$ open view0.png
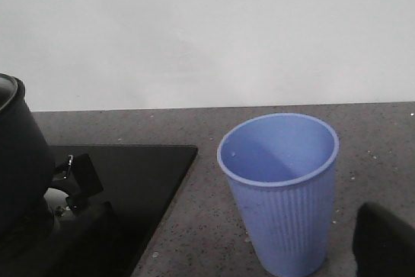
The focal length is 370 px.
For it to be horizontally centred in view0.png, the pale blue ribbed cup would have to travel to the left.
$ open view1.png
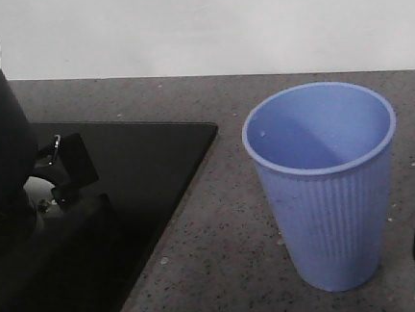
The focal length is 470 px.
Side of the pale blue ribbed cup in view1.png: right.
